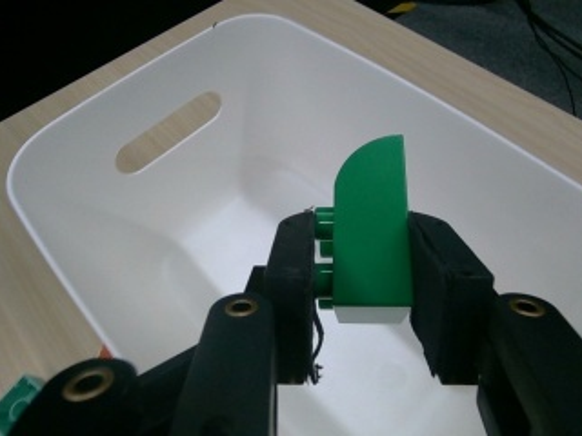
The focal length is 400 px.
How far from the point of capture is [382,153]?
0.357 feet

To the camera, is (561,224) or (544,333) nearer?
(544,333)

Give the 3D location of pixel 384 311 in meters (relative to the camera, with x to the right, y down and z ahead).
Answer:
(0.022, 0.022, 0.091)

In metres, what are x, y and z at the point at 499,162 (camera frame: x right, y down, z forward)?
(0.103, -0.028, 0.187)

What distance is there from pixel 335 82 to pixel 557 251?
0.158 metres

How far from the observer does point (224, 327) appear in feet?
0.210

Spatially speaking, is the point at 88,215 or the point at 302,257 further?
the point at 88,215

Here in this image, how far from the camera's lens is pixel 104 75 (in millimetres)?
468

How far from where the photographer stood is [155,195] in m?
0.291

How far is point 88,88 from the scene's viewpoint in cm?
45.9

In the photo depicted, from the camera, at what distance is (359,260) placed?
93 mm

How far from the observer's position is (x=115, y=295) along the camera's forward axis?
0.216 m

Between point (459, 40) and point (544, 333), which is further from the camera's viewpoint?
point (459, 40)

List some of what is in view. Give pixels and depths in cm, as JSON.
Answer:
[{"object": "green rounded plastic brick", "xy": [371, 226], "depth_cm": 9.7}, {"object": "white plastic bin", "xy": [51, 153], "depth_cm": 22.0}]

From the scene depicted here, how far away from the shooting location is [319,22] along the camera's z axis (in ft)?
1.571

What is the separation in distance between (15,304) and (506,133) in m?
0.453

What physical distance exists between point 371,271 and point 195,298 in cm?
24.0

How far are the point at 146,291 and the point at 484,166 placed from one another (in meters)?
0.240
